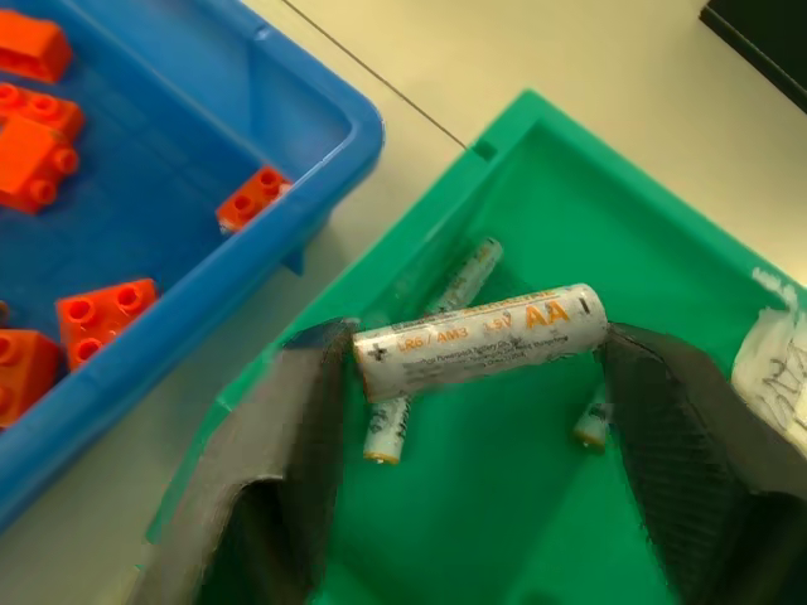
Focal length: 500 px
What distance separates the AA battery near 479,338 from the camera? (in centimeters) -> 9.5 cm
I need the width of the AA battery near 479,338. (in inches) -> 0.5 in
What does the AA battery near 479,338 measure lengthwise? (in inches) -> 1.9 in
